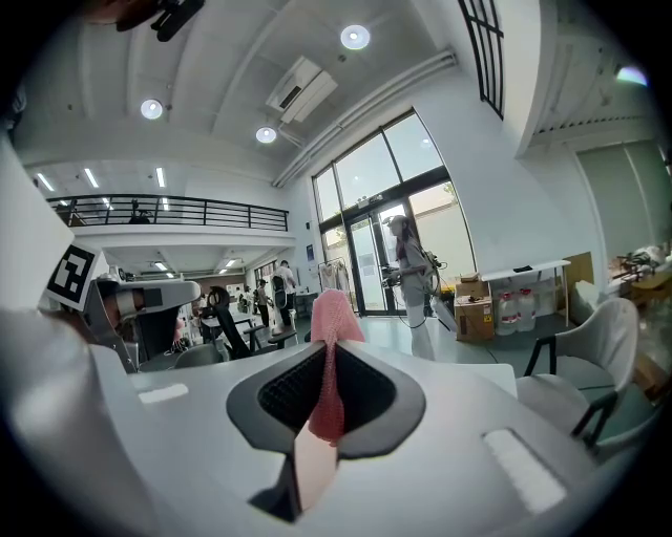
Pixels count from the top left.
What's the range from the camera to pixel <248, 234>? ~3.790 metres
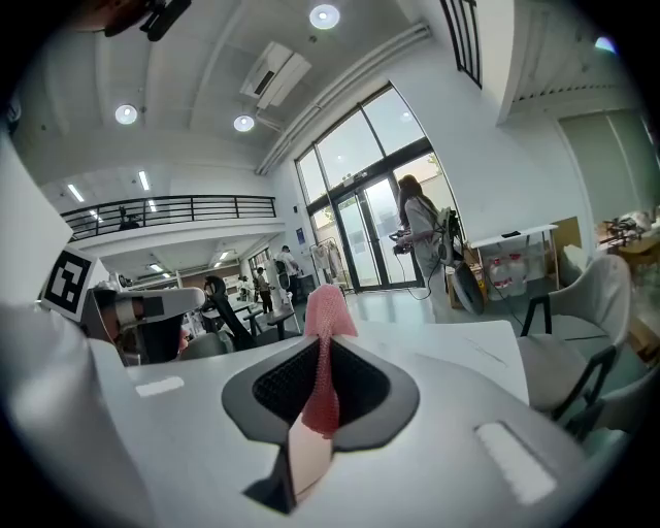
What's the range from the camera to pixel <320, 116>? ~2.973 metres
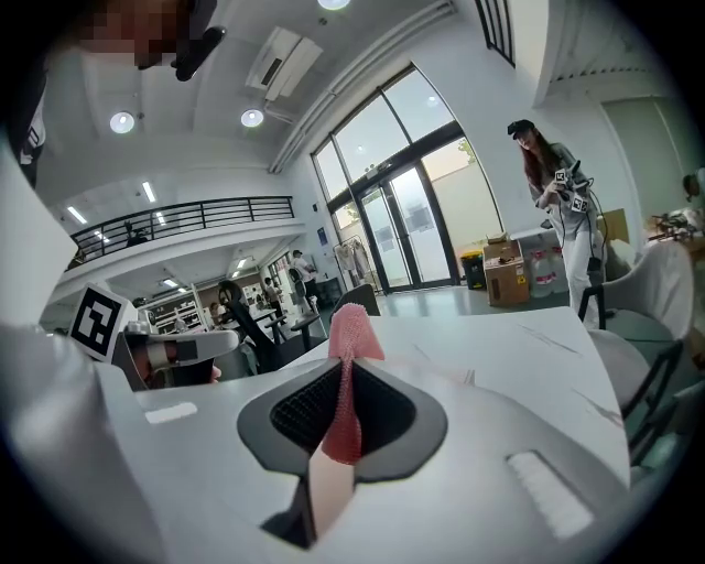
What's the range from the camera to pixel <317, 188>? ~3.933 metres
